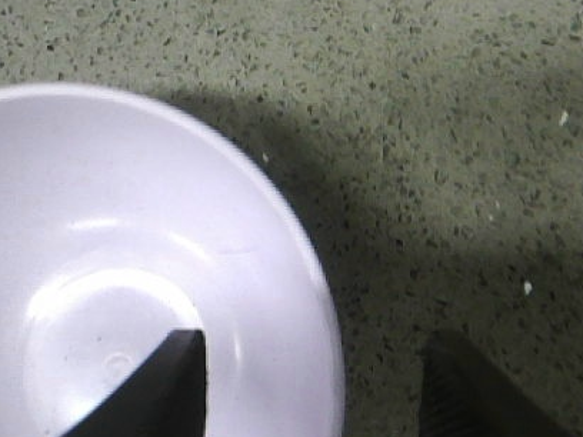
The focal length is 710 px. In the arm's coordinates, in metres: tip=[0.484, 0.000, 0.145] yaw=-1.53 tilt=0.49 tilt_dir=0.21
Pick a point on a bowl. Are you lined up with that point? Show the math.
Bowl: at (53, 224)
Spot straight below the gripper: (328, 364)
Gap right in the picture ≈ -0.080 m
Gap up in the picture ≈ 0.032 m
Picture right, in the arm's axes = (cos(yaw), sin(yaw)) = (cos(-1.53), sin(-1.53)) = (0.041, -0.999)
Picture up, in the arm's axes = (-sin(yaw), cos(yaw)) = (0.999, 0.041)
Move = gap right × picture right + gap up × picture up = -0.080 × (0.041, -0.999) + 0.032 × (0.999, 0.041) = (0.029, 0.081) m
New position = tip + move = (0.484, 0.000) + (0.029, 0.081) = (0.513, 0.081) m
Length of the move = √(0.029² + 0.081²) = 0.086 m
Lined up (within 0.02 m)? 0.086 ≥ 0.02, so no
